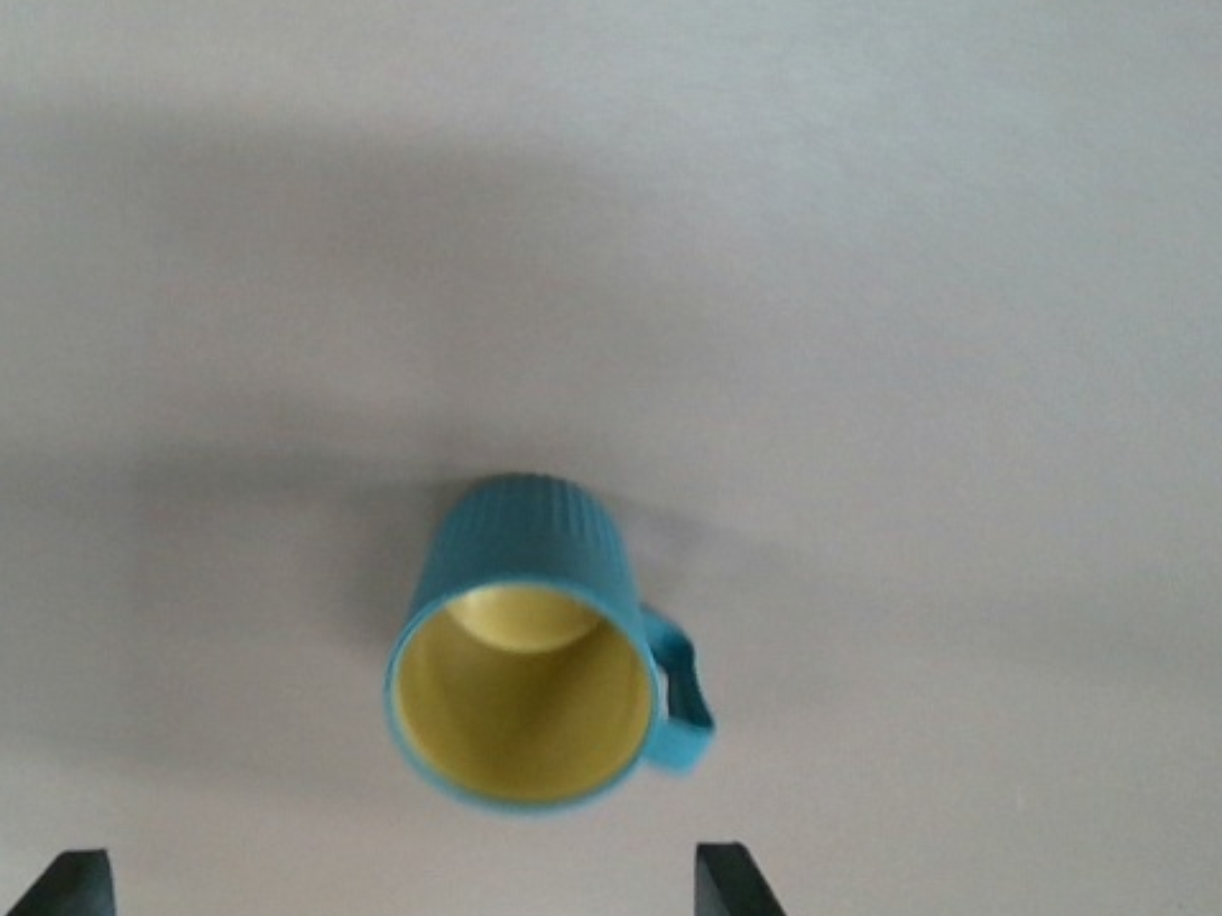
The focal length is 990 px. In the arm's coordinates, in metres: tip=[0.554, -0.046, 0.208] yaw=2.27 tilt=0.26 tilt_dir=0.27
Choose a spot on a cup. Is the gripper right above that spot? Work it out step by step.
Cup: pixel (534, 685)
Spot straight below the gripper: (492, 492)
Error right in the picture ≈ 0.015 m
Error up in the picture ≈ -0.077 m
Picture right, in the arm's axes = (cos(yaw), sin(yaw)) = (cos(2.27), sin(2.27)) = (-0.644, 0.765)
Picture up, in the arm's axes = (-sin(yaw), cos(yaw)) = (-0.765, -0.644)
Move = error right · picture right + error up · picture up = 0.015 · (-0.644, 0.765) + (-0.077) · (-0.765, -0.644) = (0.049, 0.061) m
Target = tip + move = (0.554, -0.046) + (0.049, 0.061) = (0.603, 0.015) m
Length of the move = √(0.049² + 0.061²) = 0.078 m
Lined up (within 0.02 m)? 0.078 ≥ 0.02, so no
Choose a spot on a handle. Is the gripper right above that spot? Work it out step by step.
Handle: pixel (682, 736)
Spot straight below the gripper: (492, 492)
Error right in the picture ≈ 0.065 m
Error up in the picture ≈ -0.072 m
Picture right, in the arm's axes = (cos(yaw), sin(yaw)) = (cos(2.27), sin(2.27)) = (-0.644, 0.765)
Picture up, in the arm's axes = (-sin(yaw), cos(yaw)) = (-0.765, -0.644)
Move = error right · picture right + error up · picture up = 0.065 · (-0.644, 0.765) + (-0.072) · (-0.765, -0.644) = (0.013, 0.096) m
Target = tip + move = (0.554, -0.046) + (0.013, 0.096) = (0.567, 0.050) m
Length of the move = √(0.013² + 0.096²) = 0.097 m
Lined up (within 0.02 m)? 0.097 ≥ 0.02, so no
